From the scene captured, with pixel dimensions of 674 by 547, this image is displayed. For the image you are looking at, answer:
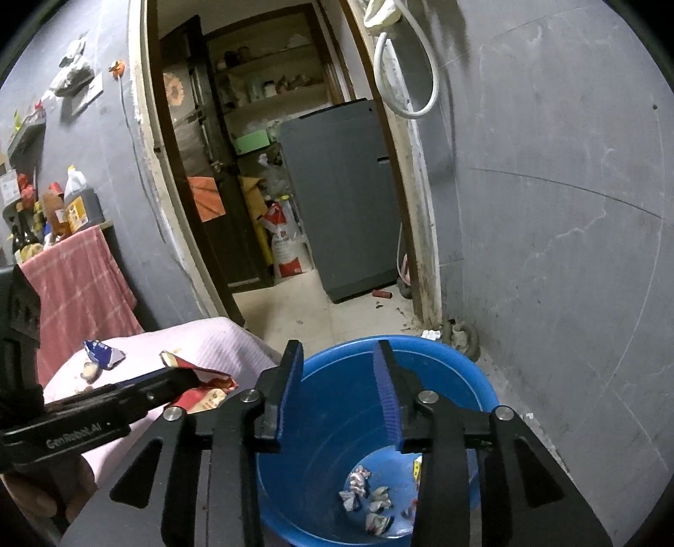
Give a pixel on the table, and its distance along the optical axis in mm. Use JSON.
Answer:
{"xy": [219, 341], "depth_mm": 287}

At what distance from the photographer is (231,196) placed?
1.395 metres

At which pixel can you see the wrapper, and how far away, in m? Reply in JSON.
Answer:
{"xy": [207, 386], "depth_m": 0.143}

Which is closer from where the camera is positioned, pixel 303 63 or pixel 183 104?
pixel 183 104

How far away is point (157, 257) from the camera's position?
2.209 ft

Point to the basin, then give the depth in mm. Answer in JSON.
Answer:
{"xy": [463, 370], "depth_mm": 243}

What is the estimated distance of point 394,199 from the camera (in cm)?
106.4

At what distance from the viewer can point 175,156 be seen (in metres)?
0.646

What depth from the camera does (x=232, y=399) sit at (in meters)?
0.077

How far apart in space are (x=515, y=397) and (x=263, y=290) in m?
1.469

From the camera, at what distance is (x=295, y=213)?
162.9cm

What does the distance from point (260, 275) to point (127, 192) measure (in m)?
1.086

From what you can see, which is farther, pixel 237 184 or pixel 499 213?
pixel 237 184

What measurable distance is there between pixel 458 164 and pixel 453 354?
580 millimetres

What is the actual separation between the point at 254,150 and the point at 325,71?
809mm

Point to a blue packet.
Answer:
(100,353)

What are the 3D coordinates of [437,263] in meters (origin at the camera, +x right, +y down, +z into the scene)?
(0.327, -0.056, 0.781)

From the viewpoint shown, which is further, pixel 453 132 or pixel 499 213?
pixel 453 132

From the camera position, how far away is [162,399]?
0.376ft

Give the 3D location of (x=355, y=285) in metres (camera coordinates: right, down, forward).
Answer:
(0.098, 0.025, 1.212)

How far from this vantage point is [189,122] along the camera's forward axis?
46.27 inches
